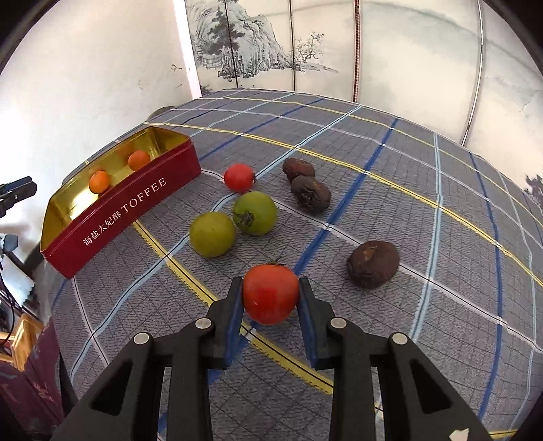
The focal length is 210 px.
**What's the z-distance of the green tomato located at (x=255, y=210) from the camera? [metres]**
~0.159m

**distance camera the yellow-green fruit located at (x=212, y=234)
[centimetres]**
~14.9cm

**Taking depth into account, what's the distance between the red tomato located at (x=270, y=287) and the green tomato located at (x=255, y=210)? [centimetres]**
~7.3cm

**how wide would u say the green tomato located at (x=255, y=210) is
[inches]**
~1.4in

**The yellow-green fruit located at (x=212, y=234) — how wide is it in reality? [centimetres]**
~3.7cm

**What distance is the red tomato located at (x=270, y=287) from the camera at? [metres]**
~0.102m

